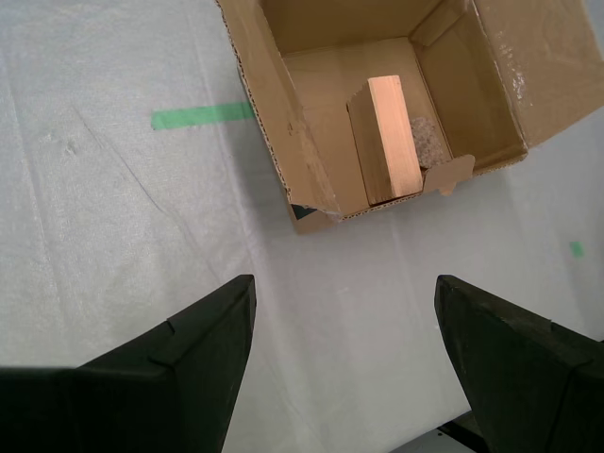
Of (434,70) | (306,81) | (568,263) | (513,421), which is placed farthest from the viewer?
(568,263)

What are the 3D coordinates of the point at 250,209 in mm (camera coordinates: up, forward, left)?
(21, 373, 60)

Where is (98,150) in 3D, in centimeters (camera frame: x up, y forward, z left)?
(7.2, 33.3, 19.2)

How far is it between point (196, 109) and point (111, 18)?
0.116 meters

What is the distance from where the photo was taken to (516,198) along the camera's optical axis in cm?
49.7

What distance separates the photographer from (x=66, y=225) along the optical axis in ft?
1.034

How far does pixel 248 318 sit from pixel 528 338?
0.206 ft

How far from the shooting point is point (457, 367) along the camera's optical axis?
0.297 feet

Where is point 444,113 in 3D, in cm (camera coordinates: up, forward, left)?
(14.3, 45.5, -16.6)

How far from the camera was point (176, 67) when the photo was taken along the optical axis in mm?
370

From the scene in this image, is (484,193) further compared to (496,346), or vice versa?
(484,193)

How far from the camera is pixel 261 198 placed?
37.9 cm

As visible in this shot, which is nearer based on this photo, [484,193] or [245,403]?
[245,403]

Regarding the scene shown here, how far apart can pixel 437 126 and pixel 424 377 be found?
302 mm

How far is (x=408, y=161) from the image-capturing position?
1.213 feet

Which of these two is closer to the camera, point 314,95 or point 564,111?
point 564,111

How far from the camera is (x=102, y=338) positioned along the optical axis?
0.312m

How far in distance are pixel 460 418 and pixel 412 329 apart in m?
0.123

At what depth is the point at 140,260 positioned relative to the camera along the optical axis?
1.086 feet

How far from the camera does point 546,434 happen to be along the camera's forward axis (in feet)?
0.205

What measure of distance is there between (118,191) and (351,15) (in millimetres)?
288

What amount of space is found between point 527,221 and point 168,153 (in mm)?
456

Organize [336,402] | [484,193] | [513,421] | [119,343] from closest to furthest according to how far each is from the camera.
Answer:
1. [513,421]
2. [119,343]
3. [336,402]
4. [484,193]
